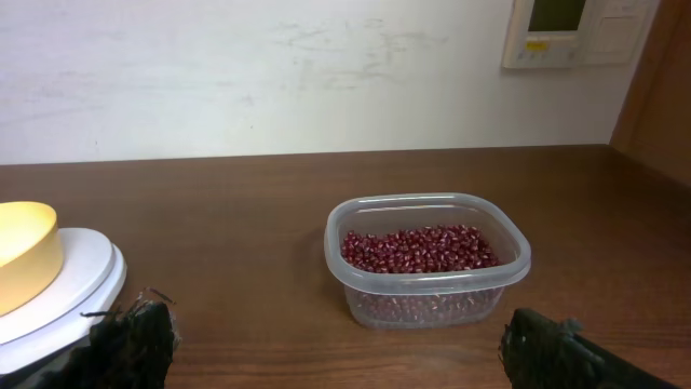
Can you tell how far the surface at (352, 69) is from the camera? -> 56.0 cm
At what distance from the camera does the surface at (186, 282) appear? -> 34.8 cm
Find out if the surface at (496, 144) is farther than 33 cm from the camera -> Yes
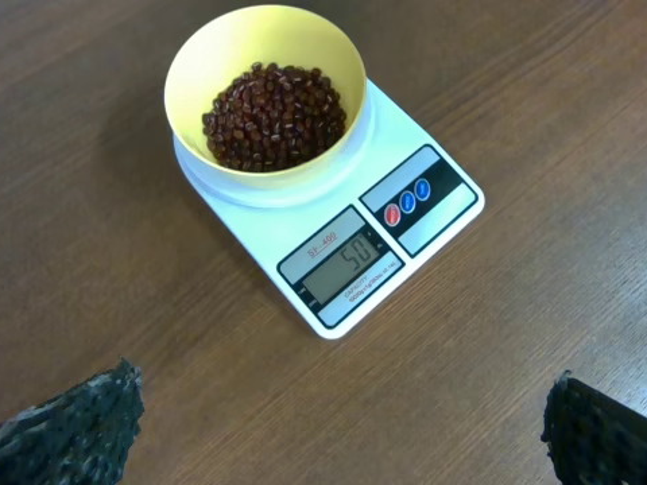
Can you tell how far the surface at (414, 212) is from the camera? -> 30.1 cm
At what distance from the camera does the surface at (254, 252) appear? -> 29.3 cm
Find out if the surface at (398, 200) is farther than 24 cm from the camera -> Yes
